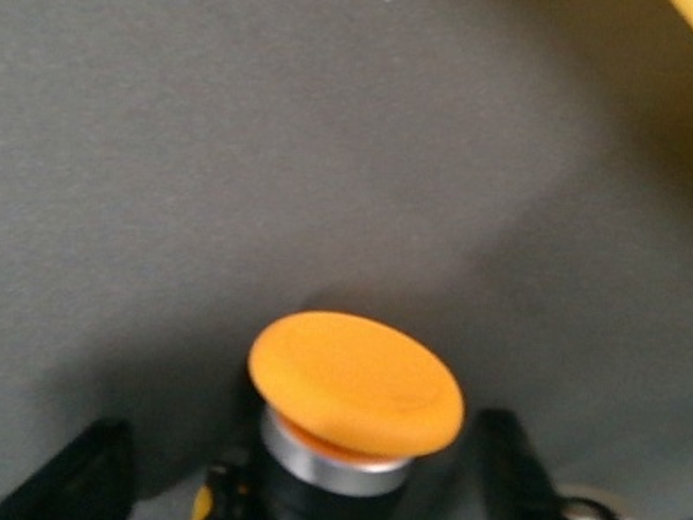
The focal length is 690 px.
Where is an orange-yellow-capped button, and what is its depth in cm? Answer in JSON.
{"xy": [353, 381], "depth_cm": 12.6}
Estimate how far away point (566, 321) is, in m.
0.148
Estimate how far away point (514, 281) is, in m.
0.145
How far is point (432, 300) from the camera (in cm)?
14.5
